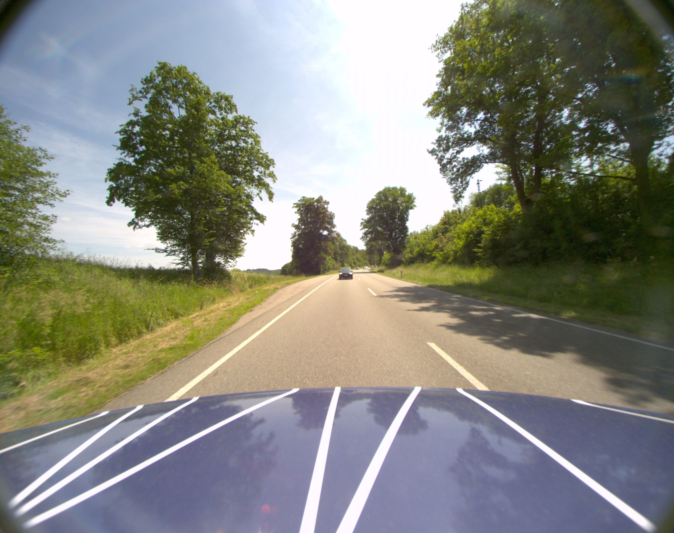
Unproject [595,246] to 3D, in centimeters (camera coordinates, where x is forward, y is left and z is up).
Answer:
(1266, -1375, 123)

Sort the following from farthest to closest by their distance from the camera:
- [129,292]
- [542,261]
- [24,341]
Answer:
[542,261], [129,292], [24,341]

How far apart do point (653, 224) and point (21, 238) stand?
23619mm

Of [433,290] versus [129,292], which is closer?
[129,292]

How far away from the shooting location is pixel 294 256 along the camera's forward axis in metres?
59.8

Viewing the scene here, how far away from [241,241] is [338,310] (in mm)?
14084

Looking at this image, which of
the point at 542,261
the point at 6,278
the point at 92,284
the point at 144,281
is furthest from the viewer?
the point at 542,261

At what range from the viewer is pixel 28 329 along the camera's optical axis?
516 centimetres

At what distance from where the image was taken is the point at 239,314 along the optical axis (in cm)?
830

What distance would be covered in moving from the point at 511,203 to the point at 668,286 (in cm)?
5701

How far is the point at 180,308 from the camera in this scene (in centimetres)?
987

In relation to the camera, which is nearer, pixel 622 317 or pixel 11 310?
pixel 11 310

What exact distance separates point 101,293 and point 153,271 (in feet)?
23.0

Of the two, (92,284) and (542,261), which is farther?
(542,261)

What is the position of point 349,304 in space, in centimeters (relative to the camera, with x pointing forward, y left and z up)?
(1029, -47, -154)

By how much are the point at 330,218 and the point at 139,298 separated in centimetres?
5010

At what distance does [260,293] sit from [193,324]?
8.12 meters

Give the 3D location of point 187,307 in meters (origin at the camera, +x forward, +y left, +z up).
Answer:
(10.01, 6.39, -1.62)

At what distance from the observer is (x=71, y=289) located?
24.3ft

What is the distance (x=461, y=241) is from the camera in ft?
89.0

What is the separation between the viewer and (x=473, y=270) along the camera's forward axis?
68.4 ft

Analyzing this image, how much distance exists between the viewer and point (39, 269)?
24.8 ft

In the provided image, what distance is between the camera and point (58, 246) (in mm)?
8509
